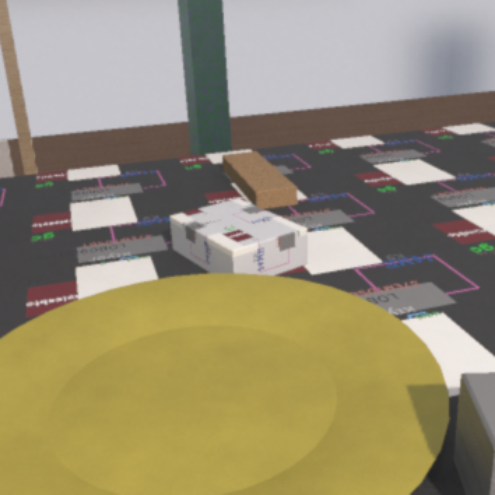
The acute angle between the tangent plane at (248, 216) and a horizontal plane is 0 deg.
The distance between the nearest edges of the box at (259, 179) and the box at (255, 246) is 5.3 cm.
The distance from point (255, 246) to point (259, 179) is 19.5 cm.
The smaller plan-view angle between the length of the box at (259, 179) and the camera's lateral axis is 75 deg.
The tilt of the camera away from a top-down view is 67 deg.
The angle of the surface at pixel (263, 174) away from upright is 90 deg.
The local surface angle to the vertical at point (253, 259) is 0 deg.
